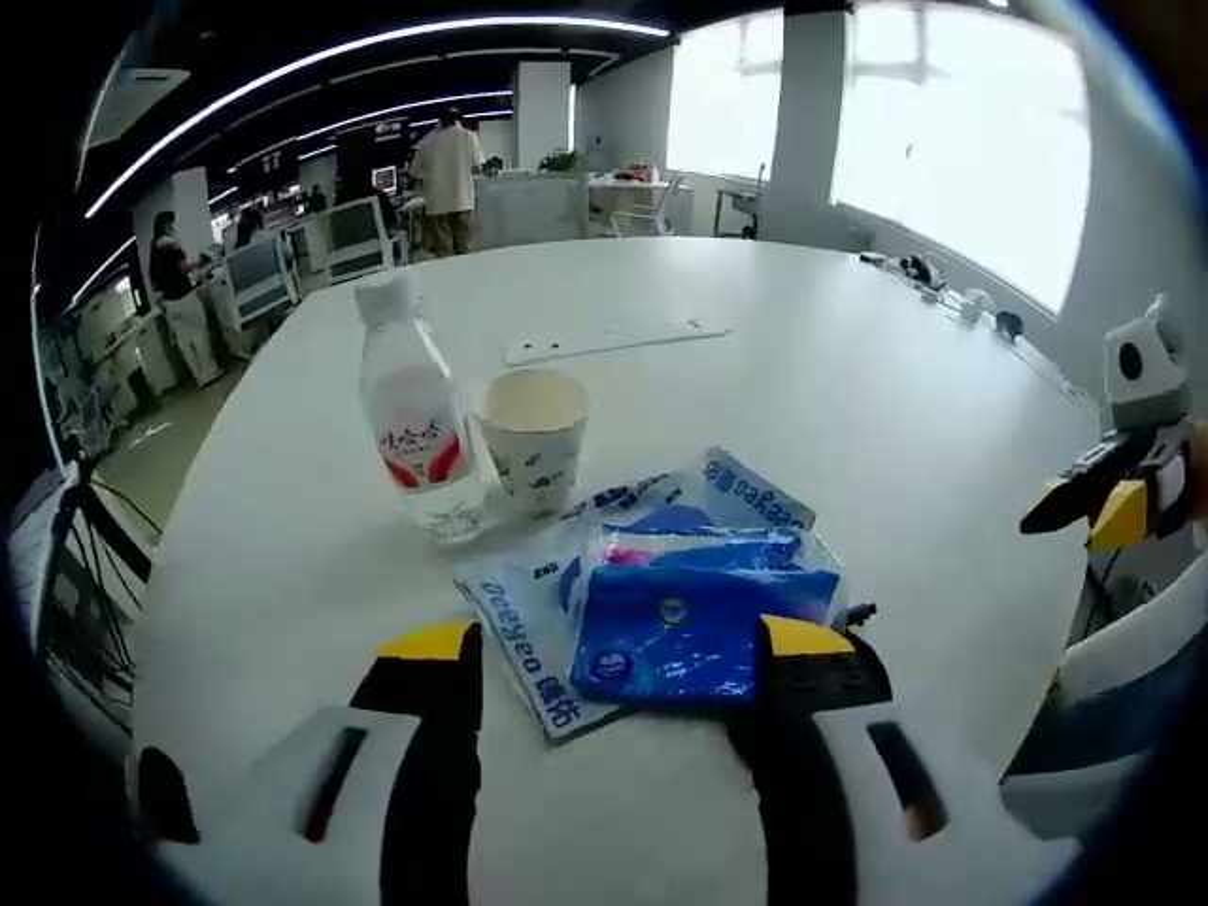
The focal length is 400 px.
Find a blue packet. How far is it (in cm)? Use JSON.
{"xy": [669, 631], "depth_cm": 18.7}
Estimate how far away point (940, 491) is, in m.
0.300
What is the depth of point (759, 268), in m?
0.806
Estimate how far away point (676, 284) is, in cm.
66.3
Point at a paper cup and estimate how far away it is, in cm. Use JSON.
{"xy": [535, 406], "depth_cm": 25.1}
